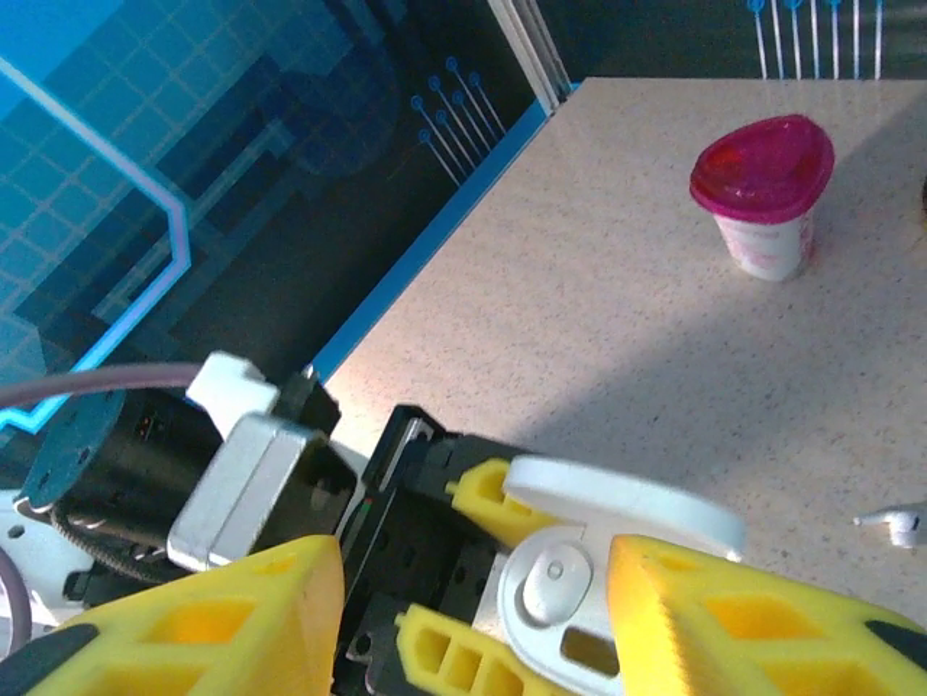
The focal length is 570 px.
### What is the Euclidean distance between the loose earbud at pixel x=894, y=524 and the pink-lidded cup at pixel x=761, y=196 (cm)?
Around 23.0 centimeters

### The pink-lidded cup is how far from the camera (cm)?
Around 40.5 centimeters

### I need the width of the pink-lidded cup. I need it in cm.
Around 9.4 centimeters

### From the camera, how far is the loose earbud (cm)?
Around 33.8 centimeters

